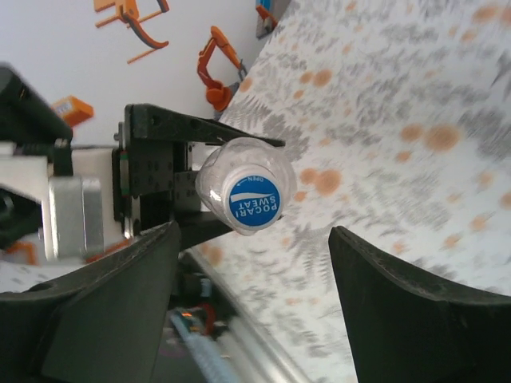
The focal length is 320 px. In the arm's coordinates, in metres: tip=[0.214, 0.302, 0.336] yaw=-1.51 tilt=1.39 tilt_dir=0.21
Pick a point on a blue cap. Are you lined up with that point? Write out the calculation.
Blue cap: pixel (255, 203)
Where the gripper would land if lowered vertically: (253, 230)
Gap right in the image: about 0.006 m
Gap up in the image: about 0.011 m
Image right, in the arm's axes = (cos(yaw), sin(yaw)) = (cos(-1.51), sin(-1.51)) = (0.061, -0.998)
Image up, in the arm's axes = (-sin(yaw), cos(yaw)) = (0.998, 0.061)
Move = gap right * image right + gap up * image up = 0.006 * (0.061, -0.998) + 0.011 * (0.998, 0.061) = (0.011, -0.005) m
Target = tip + move = (0.214, 0.302) + (0.011, -0.005) = (0.225, 0.297) m
Distance to move = sqrt(0.011^2 + (-0.005)^2) = 0.012 m
Lined up (within 0.02 m)? 0.012 < 0.02, so yes
